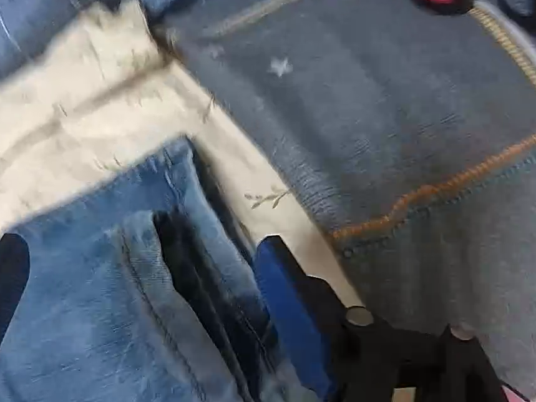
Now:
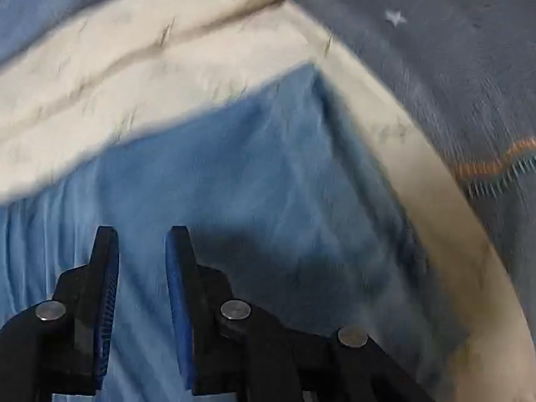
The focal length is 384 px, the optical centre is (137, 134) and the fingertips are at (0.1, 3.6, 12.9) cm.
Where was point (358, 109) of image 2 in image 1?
[232, 174]
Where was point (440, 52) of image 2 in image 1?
[324, 101]
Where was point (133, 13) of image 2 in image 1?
[33, 90]
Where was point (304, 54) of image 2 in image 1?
[178, 124]
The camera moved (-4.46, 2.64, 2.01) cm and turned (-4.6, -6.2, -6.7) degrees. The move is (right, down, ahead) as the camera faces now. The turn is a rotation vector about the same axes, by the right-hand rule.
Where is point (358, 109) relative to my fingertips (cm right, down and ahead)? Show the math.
Match in image 1: (232, 174)
Lens distortion: too large to triangulate
Depth ≈ 17.4 cm
Right of the camera ≈ 11.4 cm
Down from the camera ≈ -1.3 cm
From the fingertips = (right, down, depth) − fingertips = (11.4, -1.3, 17.4) − (0.1, 3.6, 12.9) = (11.3, -4.9, 4.5) cm
Would closing now pinch that exact spot? no
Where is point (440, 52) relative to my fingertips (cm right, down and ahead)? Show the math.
Match in image 1: (324, 101)
Lens distortion: too large to triangulate
Depth ≈ 16.6 cm
Right of the camera ≈ 17.4 cm
Down from the camera ≈ -4.7 cm
From the fingertips = (right, down, depth) − fingertips = (17.4, -4.7, 16.6) − (0.1, 3.6, 12.9) = (17.3, -8.3, 3.7) cm
Would closing now pinch that exact spot? no
